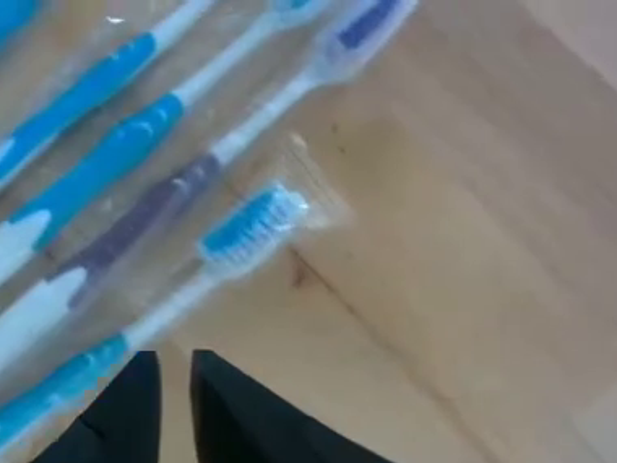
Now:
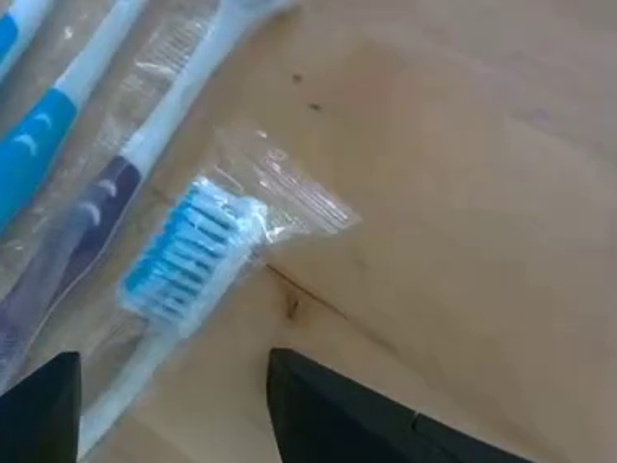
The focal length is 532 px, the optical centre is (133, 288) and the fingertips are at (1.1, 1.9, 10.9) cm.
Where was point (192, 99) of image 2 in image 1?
[268, 125]
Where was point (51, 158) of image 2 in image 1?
[159, 142]
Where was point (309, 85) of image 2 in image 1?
[341, 135]
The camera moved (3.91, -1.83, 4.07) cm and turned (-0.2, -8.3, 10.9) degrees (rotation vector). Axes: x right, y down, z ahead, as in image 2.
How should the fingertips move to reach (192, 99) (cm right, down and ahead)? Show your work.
Match in image 1: (268, 125)
Lens distortion: small
Without the rotation = (268, 125) rotated by (0.2, 8.3, -10.9) degrees = (318, 84)
Shift in x = 318 − 192 = 126 px
Pixels from centre = 318 − 133 = 185 px
Depth = (focal length × move right − pixels from centre × move ahead) / shift = (532 × 3.91 − 185 × 4.07) / 126 = (2080.12 − 752.95) / 126 = 1327.17 / 126 = 10.5 cm
Right of the camera = (x − centre x) × depth / focal length = (192 − 133) × 10.5 / 532 = 1.2 cm
Down from the camera = (y − centre y) × depth / focal length = (99 − 288) × 10.5 / 532 = -3.7 cm
Offset = (right, down, depth) − fingertips = (1.2, -3.7, 10.5) − (1.1, 1.9, 10.9) = (0.1, -5.6, -0.4) cm
If I closed now, would that point be between the fingertips? no
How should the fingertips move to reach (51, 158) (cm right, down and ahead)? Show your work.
Match in image 1: (159, 142)
Lens distortion: small
Without the rotation = (159, 142) rotated by (0.2, 8.3, -10.9) degrees = (208, 128)
Shift in x = 208 − 51 = 157 px
Pixels from centre = 208 − 133 = 75 px
Depth = (focal length × move right − pixels from centre × move ahead) / shift = (532 × 3.91 − 75 × 4.07) / 157 = (2080.12 − 305.25) / 157 = 1774.87 / 157 = 11.3 cm
Right of the camera = (x − centre x) × depth / focal length = (51 − 133) × 11.3 / 532 = -1.7 cm
Down from the camera = (y − centre y) × depth / focal length = (158 − 288) × 11.3 / 532 = -2.8 cm
Offset = (right, down, depth) − fingertips = (-1.7, -2.8, 11.3) − (1.1, 1.9, 10.9) = (-2.8, -4.7, 0.4) cm
If I closed now, would that point be between the fingertips? no
